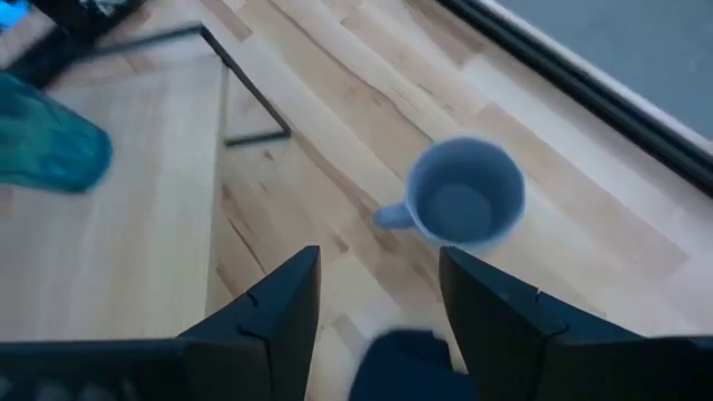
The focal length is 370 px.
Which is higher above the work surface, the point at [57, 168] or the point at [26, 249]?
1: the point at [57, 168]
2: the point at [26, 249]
1: the point at [57, 168]
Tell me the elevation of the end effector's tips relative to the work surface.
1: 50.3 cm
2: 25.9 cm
2: 25.9 cm
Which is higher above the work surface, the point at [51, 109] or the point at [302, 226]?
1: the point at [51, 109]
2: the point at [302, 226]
1: the point at [51, 109]
